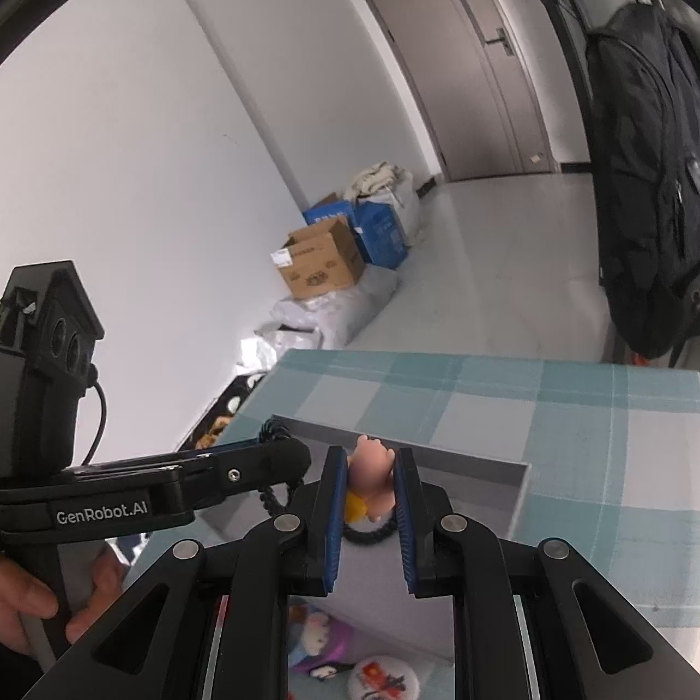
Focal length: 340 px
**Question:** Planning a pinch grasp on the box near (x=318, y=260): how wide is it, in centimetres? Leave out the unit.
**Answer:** 29.0

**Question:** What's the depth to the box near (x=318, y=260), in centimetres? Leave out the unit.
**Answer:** 110.6

